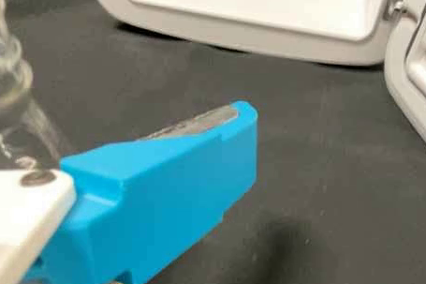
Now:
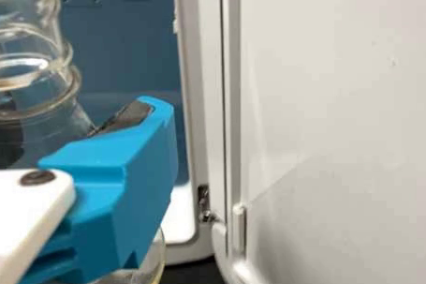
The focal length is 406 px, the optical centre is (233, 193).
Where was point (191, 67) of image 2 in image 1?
out of view
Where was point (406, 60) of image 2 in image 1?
out of view
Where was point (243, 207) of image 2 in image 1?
out of view
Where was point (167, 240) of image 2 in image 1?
[339, 35]
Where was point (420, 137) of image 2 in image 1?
out of view
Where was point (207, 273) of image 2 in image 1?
[368, 78]
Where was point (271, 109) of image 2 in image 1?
out of view
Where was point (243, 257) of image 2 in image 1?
out of view
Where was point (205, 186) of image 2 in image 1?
out of view
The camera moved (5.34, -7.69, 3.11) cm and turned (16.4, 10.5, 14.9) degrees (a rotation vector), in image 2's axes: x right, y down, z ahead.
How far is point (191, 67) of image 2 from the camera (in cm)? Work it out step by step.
Match in image 1: out of view, so can't triangulate
Depth ≈ 25.9 cm
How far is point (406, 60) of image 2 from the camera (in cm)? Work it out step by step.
Match in image 1: out of view, so can't triangulate
Depth ≈ 13.6 cm
